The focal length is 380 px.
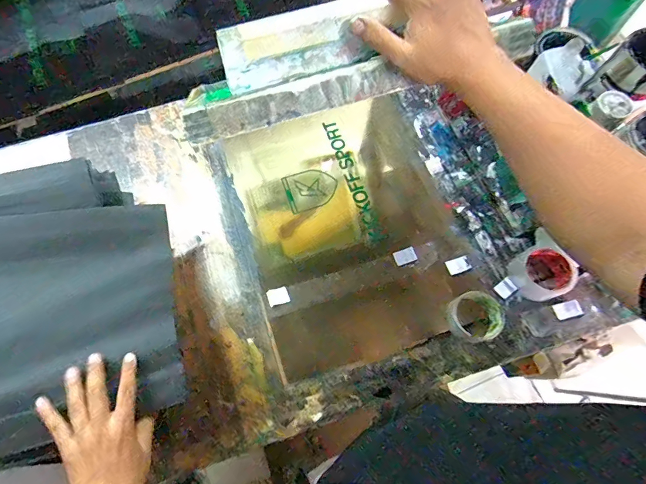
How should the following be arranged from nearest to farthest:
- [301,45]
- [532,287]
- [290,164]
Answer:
[301,45]
[532,287]
[290,164]

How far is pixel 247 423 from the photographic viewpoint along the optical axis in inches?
24.84

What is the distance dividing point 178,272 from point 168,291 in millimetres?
45

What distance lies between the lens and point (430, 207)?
785mm

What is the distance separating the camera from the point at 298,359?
0.68 m

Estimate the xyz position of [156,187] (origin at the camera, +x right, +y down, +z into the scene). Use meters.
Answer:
(-0.358, -0.116, 0.776)

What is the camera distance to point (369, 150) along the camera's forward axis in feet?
2.79

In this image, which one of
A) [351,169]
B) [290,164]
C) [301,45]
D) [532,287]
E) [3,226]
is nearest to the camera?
[301,45]

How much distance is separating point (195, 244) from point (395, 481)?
0.53m

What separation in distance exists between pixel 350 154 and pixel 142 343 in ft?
1.86

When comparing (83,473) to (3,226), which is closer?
(83,473)

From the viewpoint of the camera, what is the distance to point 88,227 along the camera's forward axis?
0.62 metres

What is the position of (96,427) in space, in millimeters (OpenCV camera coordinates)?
(-267, 218, 419)

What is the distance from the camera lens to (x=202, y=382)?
0.64 m

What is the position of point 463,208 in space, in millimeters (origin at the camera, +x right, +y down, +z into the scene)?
(278, -68, 793)

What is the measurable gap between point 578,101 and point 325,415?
2.209ft

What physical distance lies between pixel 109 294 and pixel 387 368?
0.50 m

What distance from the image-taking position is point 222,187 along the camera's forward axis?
78.8 cm

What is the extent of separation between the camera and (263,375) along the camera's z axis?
657 millimetres

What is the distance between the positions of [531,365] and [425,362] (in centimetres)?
24.1

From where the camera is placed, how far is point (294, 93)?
1.316 feet

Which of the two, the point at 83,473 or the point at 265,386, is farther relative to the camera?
the point at 265,386

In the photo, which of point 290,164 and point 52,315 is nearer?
point 52,315
